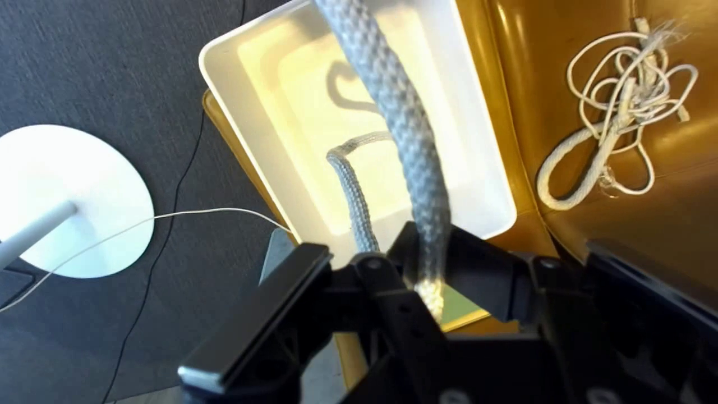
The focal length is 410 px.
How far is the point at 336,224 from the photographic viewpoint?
713 mm

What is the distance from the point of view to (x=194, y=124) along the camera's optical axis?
4.313 ft

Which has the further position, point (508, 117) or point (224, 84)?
point (508, 117)

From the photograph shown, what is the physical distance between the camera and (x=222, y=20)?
1.21 m

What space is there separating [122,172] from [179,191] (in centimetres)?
18.5

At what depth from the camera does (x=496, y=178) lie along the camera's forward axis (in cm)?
54.8

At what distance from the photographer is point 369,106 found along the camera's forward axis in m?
0.65

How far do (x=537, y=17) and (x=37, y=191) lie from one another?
1538mm

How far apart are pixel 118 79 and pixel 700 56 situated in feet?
4.62

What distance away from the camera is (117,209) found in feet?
4.61

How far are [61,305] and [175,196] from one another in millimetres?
656

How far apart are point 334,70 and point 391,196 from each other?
226 mm

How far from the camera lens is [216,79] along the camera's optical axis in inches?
21.43

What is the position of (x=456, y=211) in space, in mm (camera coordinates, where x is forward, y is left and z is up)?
(605, -146, -14)

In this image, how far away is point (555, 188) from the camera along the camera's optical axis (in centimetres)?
72.6

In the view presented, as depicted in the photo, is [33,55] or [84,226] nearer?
[33,55]

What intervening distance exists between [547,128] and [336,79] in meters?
0.36

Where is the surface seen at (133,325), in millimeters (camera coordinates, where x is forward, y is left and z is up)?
(1608, 874, -485)

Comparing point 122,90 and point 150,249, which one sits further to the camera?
point 150,249

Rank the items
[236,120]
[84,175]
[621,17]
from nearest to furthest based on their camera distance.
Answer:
[236,120] < [621,17] < [84,175]

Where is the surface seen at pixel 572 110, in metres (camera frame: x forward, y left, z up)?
(0.678, -0.354, 0.151)

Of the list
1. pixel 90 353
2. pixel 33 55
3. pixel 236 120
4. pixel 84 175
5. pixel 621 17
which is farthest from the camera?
pixel 90 353

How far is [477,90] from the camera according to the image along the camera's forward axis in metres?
0.48
